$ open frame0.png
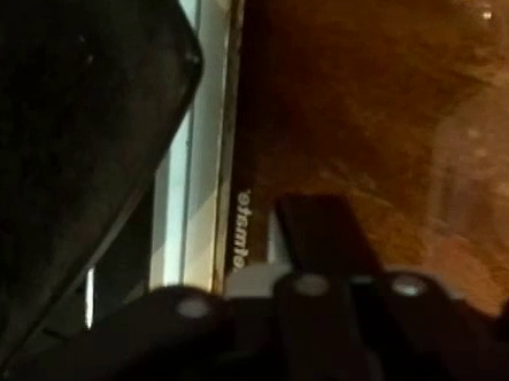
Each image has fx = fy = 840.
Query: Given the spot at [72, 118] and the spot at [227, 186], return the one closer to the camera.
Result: the spot at [72, 118]
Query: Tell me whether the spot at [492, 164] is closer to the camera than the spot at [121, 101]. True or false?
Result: false
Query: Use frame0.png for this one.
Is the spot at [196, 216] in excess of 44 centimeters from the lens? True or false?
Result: false
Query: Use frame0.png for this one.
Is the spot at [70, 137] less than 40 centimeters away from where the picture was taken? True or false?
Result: true
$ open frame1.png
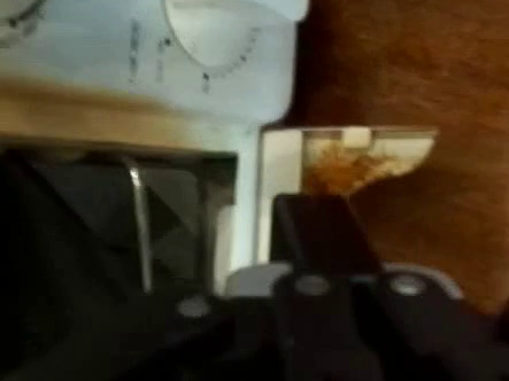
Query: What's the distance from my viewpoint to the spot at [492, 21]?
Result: 24.4 centimeters
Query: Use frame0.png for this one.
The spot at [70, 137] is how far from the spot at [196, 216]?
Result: 6.8 centimeters
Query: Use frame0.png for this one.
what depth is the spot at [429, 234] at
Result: 28.0 centimeters
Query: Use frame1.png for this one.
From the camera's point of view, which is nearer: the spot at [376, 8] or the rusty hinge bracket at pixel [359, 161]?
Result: the rusty hinge bracket at pixel [359, 161]
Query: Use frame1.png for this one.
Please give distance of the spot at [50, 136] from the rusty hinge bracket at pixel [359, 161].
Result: 8.8 centimeters
